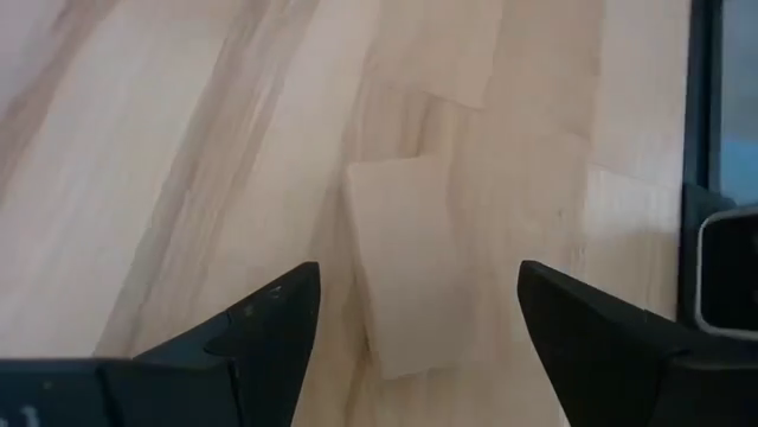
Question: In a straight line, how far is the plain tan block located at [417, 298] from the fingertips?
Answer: 0.5 cm.

